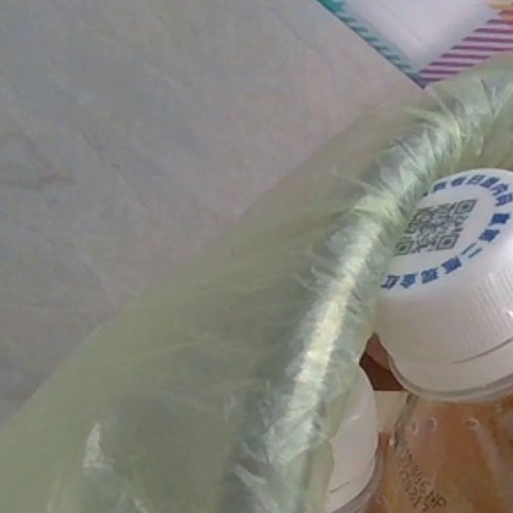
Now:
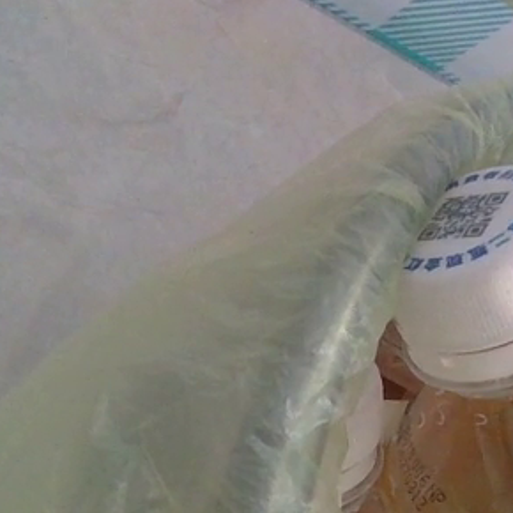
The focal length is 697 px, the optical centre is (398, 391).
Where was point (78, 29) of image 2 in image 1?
[331, 130]
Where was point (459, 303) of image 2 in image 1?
moved
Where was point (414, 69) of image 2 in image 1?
out of view
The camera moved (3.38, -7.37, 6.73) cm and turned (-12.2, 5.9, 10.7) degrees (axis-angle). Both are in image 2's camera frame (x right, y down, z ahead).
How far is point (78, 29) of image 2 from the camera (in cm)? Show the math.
Same point in image 1: (331, 130)
Lens distortion: too large to triangulate
Depth by eye ≈ 37.3 cm
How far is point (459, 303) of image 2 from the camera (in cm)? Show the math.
Same point in image 1: it moved, so can't triangulate
Depth by eye ≈ 11.4 cm
